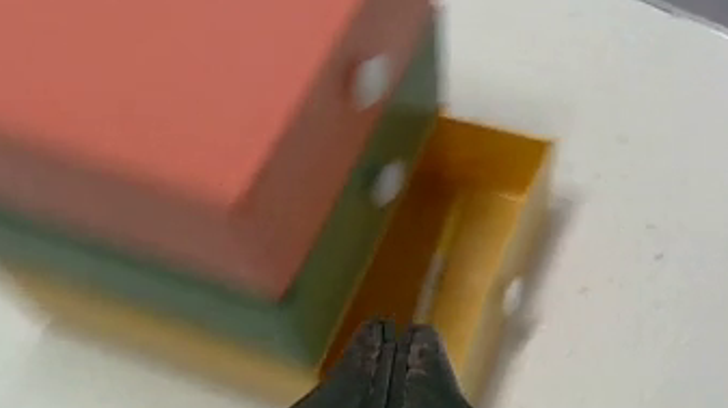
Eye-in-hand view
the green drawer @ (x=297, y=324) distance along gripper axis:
122 mm
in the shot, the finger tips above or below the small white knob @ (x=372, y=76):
below
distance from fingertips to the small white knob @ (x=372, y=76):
219 mm
